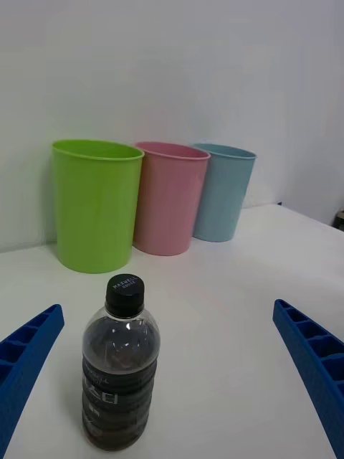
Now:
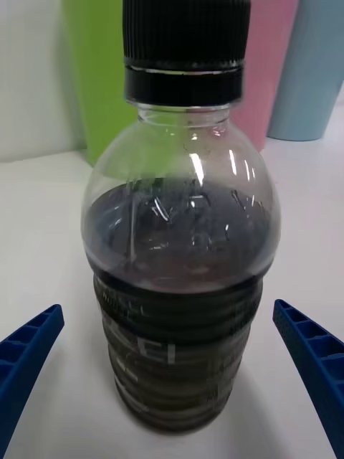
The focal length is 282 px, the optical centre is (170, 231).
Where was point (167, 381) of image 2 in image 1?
[113, 413]
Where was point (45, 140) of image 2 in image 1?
[24, 237]
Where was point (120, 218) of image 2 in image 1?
[100, 345]
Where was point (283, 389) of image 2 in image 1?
[175, 422]
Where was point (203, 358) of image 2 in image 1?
[129, 400]
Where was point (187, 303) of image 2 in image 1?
[122, 377]
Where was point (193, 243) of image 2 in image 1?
[125, 356]
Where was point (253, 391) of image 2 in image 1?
[159, 424]
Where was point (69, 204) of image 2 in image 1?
[45, 296]
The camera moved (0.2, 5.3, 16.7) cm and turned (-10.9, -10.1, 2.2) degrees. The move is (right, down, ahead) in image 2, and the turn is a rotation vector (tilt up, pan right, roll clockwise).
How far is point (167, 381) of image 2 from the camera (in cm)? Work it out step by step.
Match in image 1: (113, 413)
Lens distortion: small
Without the rotation = (113, 413) rotated by (10.9, 10.1, -2.2) degrees = (172, 343)
Disparity in y = 343 - 381 = -38 px
Pixels from centre = 343 - 231 = 112 px
Depth = (focal length * move down - pixels from centre * move ahead) / disparity = (282 * 5.3 - 112 * 16.7) / (-38) = (1494.6 - 1870.4) / (-38) = -375.8 / (-38) = 9.9 cm
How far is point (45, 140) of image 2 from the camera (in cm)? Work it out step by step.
Match in image 1: (24, 237)
Lens distortion: small
Without the rotation = (24, 237) rotated by (10.9, 10.1, -2.2) degrees = (80, 189)
Disparity in y = 189 - 140 = 49 px
Pixels from centre = 189 - 231 = -42 px
Depth = (focal length * move down - pixels from centre * move ahead) / disparity = (282 * 5.3 - (-42) * 16.7) / 49 = (1494.6 - (-701.4)) / 49 = 2196 / 49 = 44.8 cm
